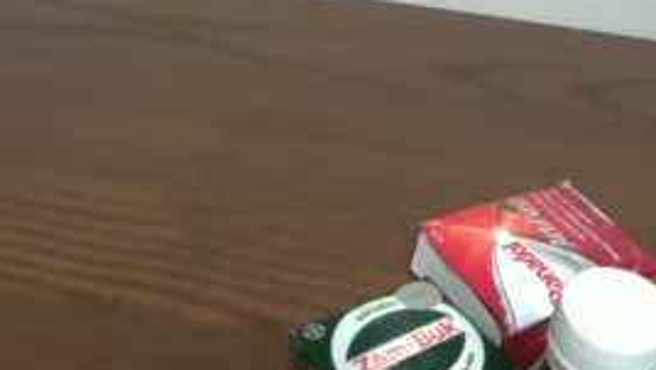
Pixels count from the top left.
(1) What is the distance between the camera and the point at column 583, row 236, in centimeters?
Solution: Seen from the camera, the point at column 583, row 236 lies at a depth of 32.4 centimeters.
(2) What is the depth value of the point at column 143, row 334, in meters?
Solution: The point at column 143, row 334 has a depth from the camera of 0.336 meters.
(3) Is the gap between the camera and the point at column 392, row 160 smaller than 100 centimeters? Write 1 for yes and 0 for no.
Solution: 1
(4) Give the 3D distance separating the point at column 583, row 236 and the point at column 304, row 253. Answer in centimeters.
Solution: As the crow flies, the point at column 583, row 236 to the point at column 304, row 253 is 12.8 centimeters.
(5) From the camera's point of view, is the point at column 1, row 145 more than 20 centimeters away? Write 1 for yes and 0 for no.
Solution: 1
